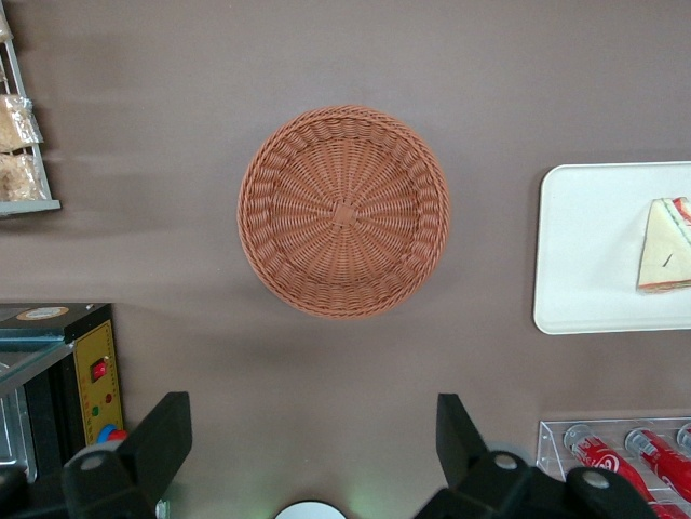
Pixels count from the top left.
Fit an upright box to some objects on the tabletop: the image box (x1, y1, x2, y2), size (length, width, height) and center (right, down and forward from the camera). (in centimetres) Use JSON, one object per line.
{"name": "round wicker basket", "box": [238, 106, 449, 319], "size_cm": [28.3, 28.3, 5.9], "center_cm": [-0.2, -6.3, 60.5]}

